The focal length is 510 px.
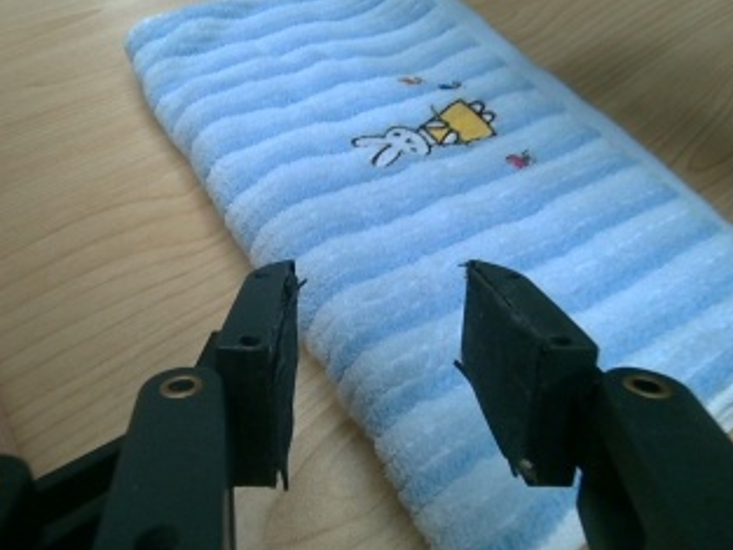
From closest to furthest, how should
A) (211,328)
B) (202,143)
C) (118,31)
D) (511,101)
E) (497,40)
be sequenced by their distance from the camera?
(211,328) < (202,143) < (511,101) < (497,40) < (118,31)

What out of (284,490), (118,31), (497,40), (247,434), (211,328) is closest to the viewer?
(247,434)

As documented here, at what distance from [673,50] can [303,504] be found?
0.945ft

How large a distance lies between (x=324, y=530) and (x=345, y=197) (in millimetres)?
100

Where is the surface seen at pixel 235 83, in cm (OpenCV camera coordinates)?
(-5.4, -7.9, 20.6)

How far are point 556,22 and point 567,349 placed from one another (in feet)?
0.90

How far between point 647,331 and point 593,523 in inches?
4.11

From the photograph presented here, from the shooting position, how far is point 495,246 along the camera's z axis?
16.8cm

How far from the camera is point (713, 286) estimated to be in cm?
16.8

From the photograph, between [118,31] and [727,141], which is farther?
[118,31]

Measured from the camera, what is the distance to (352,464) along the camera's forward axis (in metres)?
0.14

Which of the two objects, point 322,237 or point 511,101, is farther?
point 511,101

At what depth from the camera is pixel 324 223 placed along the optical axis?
16.2 centimetres

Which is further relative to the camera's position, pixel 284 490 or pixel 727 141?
pixel 727 141

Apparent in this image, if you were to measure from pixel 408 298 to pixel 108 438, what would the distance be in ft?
0.30

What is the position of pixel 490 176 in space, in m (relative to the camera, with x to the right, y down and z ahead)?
(0.044, -0.035, 0.187)

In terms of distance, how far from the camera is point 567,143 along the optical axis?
0.20 metres

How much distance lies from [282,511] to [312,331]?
0.156ft

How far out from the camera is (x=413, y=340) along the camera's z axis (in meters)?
0.14

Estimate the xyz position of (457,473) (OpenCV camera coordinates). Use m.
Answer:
(0.022, 0.048, 0.125)

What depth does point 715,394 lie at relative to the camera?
14.8cm

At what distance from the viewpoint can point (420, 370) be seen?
13.7 centimetres

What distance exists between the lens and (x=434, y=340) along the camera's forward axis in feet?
0.47
